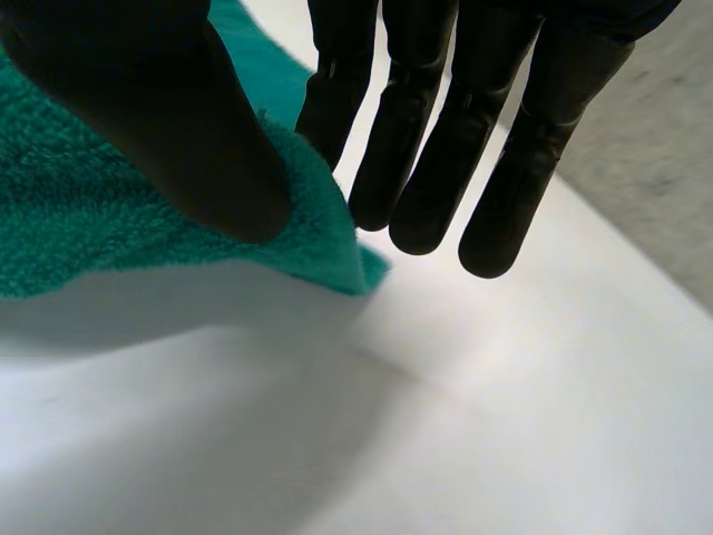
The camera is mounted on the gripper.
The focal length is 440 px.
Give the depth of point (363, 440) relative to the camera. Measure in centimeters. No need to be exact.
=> 17 centimeters
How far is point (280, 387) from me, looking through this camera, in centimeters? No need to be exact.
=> 17 centimeters
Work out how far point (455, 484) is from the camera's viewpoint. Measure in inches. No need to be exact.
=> 7 inches
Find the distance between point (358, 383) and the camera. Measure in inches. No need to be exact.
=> 8 inches
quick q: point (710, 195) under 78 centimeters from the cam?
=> Yep
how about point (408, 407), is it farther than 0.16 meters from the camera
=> Yep
